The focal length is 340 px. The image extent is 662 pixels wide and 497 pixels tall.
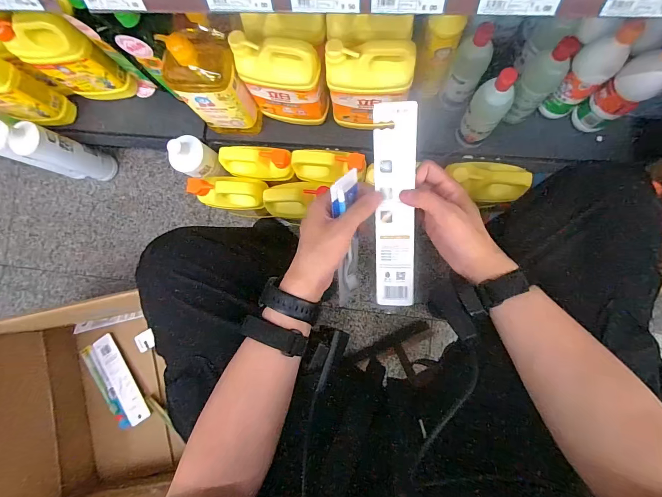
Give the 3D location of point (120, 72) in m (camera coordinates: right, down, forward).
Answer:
(-0.446, -0.372, 0.719)

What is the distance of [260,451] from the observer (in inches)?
13.33

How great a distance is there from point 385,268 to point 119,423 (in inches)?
34.15

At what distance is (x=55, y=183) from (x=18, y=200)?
109mm

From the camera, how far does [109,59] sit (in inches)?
27.15

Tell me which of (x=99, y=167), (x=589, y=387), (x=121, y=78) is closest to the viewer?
(x=589, y=387)

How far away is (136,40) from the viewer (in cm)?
56.7

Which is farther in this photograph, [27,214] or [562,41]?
[27,214]

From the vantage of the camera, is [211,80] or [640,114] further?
[640,114]

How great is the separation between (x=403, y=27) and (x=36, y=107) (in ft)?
2.397

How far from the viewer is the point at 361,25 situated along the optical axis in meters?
0.559

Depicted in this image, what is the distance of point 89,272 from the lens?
909 millimetres

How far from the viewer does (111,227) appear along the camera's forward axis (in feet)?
3.024

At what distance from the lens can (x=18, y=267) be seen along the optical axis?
2.927ft

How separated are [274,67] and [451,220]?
1.375ft

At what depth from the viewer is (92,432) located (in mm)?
846

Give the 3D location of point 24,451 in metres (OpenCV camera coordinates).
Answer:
(-0.669, 0.443, 0.742)

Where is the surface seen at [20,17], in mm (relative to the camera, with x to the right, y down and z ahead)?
(-500, -372, 547)

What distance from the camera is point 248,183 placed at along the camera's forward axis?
71.6cm

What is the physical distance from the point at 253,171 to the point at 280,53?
233mm

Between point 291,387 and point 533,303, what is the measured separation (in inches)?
10.20

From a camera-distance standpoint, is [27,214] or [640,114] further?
[27,214]

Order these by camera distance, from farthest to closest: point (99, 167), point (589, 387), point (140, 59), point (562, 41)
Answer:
point (99, 167) → point (140, 59) → point (562, 41) → point (589, 387)
